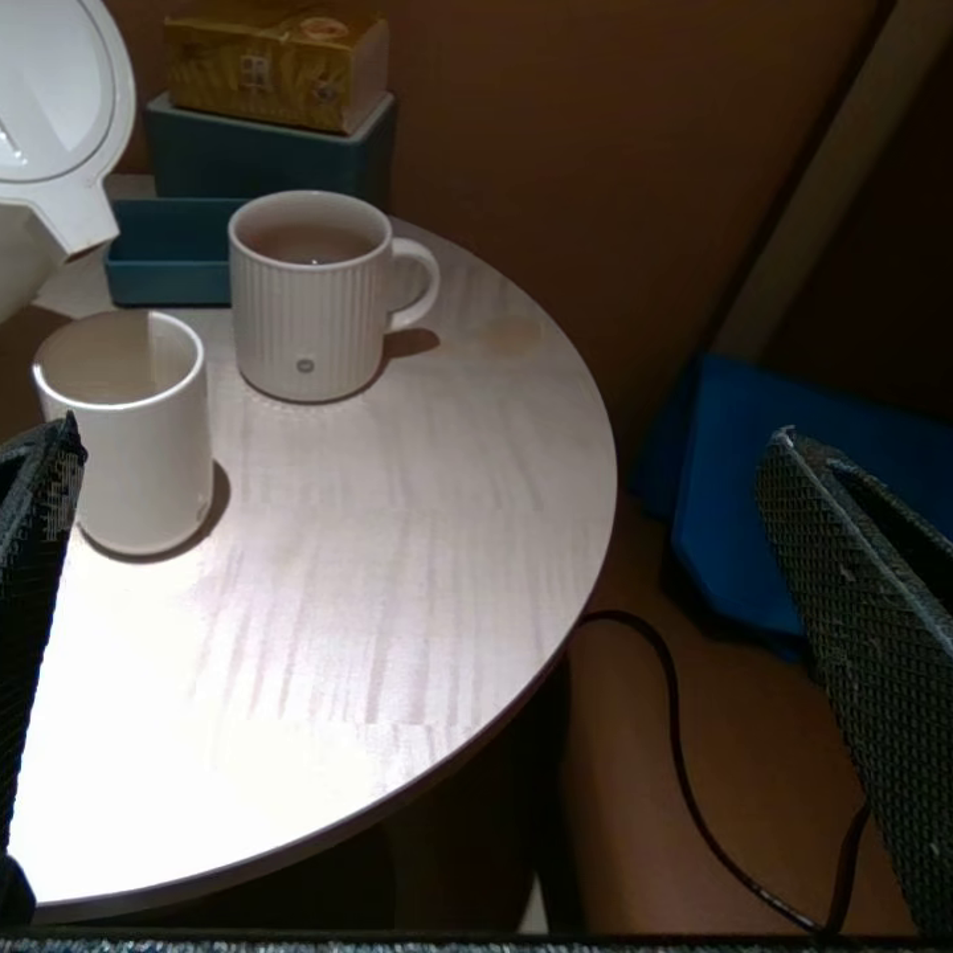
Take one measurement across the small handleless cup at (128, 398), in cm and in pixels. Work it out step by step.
Physical size ≈ 11.9 cm
Endpoints: (103, 313), (174, 548)
Size in pixels = √((174 − 103)² + (548 − 313)²) = 245 px
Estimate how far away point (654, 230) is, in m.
0.79
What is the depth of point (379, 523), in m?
0.44
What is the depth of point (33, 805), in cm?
32.5
